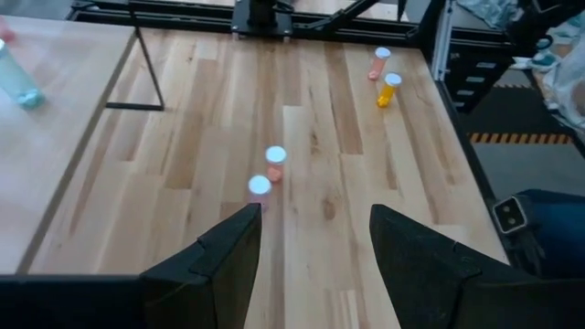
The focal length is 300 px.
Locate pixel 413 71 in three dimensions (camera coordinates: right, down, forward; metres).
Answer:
(0.254, -0.203, 0.628)

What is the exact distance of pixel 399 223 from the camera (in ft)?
0.286

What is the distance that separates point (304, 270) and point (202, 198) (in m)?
0.171

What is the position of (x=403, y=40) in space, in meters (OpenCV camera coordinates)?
(0.246, -0.285, 0.663)

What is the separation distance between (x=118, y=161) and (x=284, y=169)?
0.807 feet

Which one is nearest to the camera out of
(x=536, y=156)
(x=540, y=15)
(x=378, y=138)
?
(x=378, y=138)

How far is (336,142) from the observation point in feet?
1.633

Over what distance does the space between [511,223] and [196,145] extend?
47.3 centimetres

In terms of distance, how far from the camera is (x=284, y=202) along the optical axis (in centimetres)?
42.5

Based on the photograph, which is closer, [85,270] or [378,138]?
[85,270]

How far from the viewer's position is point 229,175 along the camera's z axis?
44.1 cm

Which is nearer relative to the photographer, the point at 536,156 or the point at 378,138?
the point at 378,138

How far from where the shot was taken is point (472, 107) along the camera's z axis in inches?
32.15

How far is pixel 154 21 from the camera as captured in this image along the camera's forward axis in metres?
0.609

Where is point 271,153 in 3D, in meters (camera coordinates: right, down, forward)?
(-0.030, -0.018, 0.395)

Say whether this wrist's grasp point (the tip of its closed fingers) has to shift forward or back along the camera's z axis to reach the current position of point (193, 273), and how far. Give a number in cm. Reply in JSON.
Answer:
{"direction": "back", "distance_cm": 5.1}

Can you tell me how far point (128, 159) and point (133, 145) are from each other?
2.5cm

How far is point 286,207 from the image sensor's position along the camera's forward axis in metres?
0.421

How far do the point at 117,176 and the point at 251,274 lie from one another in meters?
0.408

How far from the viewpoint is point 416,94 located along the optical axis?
23.14 inches

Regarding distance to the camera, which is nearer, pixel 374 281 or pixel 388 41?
pixel 374 281

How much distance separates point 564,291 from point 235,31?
2.158ft

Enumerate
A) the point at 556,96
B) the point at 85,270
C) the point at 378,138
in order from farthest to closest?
1. the point at 556,96
2. the point at 378,138
3. the point at 85,270

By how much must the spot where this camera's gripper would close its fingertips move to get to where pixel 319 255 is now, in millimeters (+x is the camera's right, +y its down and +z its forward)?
(23, 97, 279)

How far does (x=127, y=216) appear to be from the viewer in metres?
0.389

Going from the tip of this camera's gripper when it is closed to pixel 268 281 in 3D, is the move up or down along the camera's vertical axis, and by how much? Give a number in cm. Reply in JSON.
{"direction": "down", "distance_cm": 12.2}

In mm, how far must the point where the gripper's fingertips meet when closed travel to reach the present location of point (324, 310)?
287
